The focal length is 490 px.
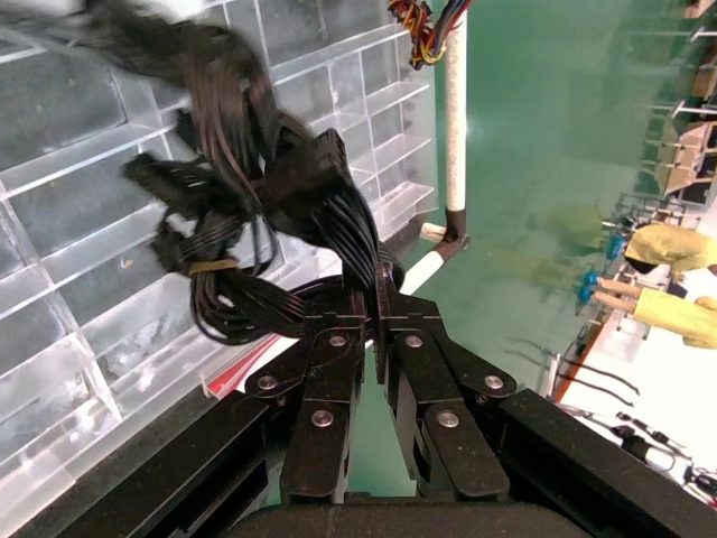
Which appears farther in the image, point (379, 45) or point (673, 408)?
point (673, 408)

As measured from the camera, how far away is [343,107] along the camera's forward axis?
1.882ft

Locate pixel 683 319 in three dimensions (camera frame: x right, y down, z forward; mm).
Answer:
(3105, 490, 4785)

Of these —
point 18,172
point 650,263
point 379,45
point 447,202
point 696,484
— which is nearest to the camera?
point 18,172

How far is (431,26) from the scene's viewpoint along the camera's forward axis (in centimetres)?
52.3

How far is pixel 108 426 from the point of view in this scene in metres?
0.458

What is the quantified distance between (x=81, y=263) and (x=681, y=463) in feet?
18.073

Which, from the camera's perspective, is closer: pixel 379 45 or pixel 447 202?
pixel 379 45

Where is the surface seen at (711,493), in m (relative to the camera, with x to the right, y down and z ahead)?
(3.085, 1.968, 4.366)

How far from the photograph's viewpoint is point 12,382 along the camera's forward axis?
0.377m

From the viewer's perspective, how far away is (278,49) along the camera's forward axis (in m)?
0.479

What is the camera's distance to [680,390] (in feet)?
16.585

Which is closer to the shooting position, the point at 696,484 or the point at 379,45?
the point at 379,45

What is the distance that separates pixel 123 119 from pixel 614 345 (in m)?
6.069

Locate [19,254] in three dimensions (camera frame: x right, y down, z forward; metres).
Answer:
(-0.257, -0.011, 0.356)

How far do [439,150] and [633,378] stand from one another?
17.838 ft

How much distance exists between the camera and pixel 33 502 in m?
0.415

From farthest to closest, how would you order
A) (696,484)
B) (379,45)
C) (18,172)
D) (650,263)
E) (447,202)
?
(650,263) > (696,484) > (447,202) > (379,45) > (18,172)

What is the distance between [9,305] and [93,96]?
0.171m

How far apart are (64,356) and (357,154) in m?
0.399

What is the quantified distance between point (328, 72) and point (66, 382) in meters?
0.407

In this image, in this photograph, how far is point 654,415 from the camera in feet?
16.188

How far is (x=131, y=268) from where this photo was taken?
1.414 feet
